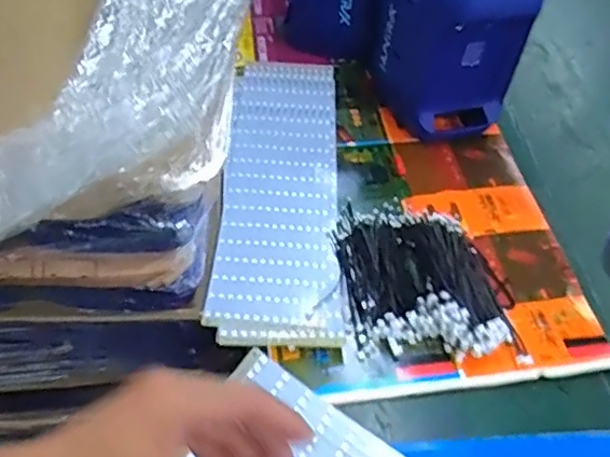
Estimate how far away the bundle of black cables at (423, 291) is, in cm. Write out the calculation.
Endpoints: (347, 300), (514, 300)
Physical size ≈ 18.9 cm
Size in the image = 514 - 347 = 167 px
Focal length ≈ 620 px
Depth = focal length × physical size / size in the image = 620 × 18.9 / 167 = 70.2 cm
